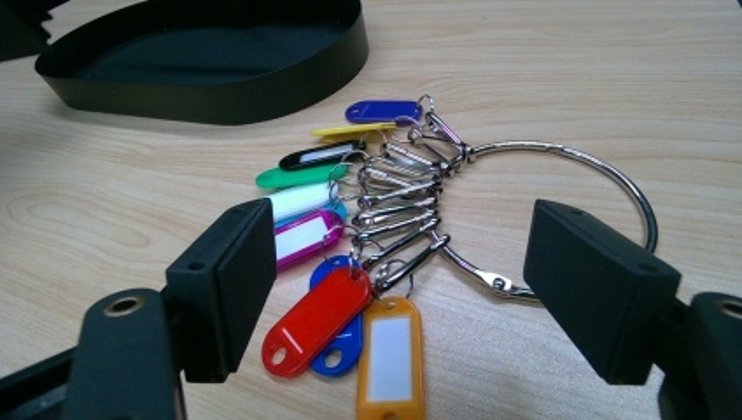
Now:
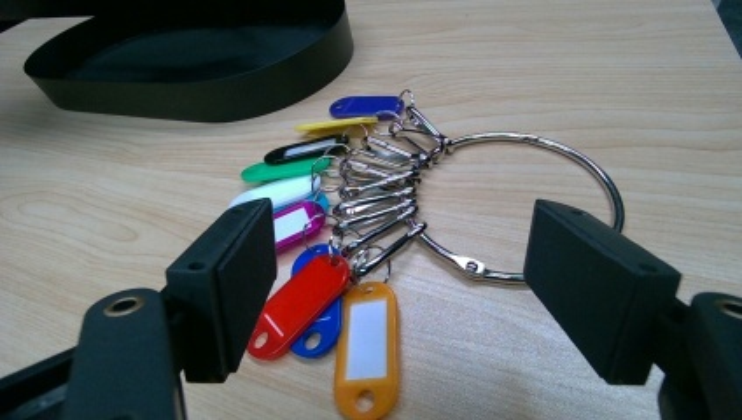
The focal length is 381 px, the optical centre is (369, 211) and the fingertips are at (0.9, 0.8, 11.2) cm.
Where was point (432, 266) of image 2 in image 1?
[455, 280]
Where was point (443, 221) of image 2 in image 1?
[466, 233]
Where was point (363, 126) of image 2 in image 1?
[381, 132]
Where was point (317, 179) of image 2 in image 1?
[335, 187]
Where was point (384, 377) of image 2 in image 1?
[409, 399]
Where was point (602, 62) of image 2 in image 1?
[628, 68]
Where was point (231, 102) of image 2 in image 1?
[244, 104]
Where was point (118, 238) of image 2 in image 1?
[129, 244]
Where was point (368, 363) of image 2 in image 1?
[392, 383]
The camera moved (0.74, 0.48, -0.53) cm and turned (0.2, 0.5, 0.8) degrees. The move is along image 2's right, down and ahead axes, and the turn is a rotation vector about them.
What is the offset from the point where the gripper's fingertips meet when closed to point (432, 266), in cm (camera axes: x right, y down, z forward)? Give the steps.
Match in image 1: (455, 280)
Lens distortion: small
Without the rotation = (455, 280) rotated by (-0.2, -0.5, -0.8) degrees = (453, 280)
Disparity in x = 453 − 432 = 21 px
Pixels from centre = 453 − 369 = 84 px
Depth = (focal length × move right − pixels from centre × move ahead) ÷ disparity = (381 × 0.74 − 84 × (-0.53)) ÷ 21 = (281.94 − (-44.52)) ÷ 21 = 326.46 ÷ 21 = 15.5 cm
Right of the camera = (x − centre x) × depth ÷ focal length = (432 − 369) × 15.5 ÷ 381 = 2.6 cm
Down from the camera = (y − centre y) × depth ÷ focal length = (266 − 211) × 15.5 ÷ 381 = 2.2 cm
Offset = (right, down, depth) − fingertips = (2.6, 2.2, 15.5) − (0.9, 0.8, 11.2) = (1.7, 1.4, 4.3) cm
If I closed now, would that point be between the fingertips? no
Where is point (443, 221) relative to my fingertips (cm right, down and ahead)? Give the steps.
Match in image 1: (466, 233)
Lens distortion: small
Without the rotation = (466, 233) rotated by (-0.2, -0.5, -0.8) degrees = (463, 233)
Disparity in x = 463 − 443 = 20 px
Pixels from centre = 463 − 369 = 94 px
Depth = (focal length × move right − pixels from centre × move ahead) ÷ disparity = (381 × 0.74 − 94 × (-0.53)) ÷ 20 = (281.94 − (-49.82)) ÷ 20 = 331.76 ÷ 20 = 16.6 cm
Right of the camera = (x − centre x) × depth ÷ focal length = (443 − 369) × 16.6 ÷ 381 = 3.2 cm
Down from the camera = (y − centre y) × depth ÷ focal length = (221 − 211) × 16.6 ÷ 381 = 0.4 cm
Offset = (right, down, depth) − fingertips = (3.2, 0.4, 16.6) − (0.9, 0.8, 11.2) = (2.3, -0.4, 5.4) cm
If I closed now, would that point be between the fingertips? no
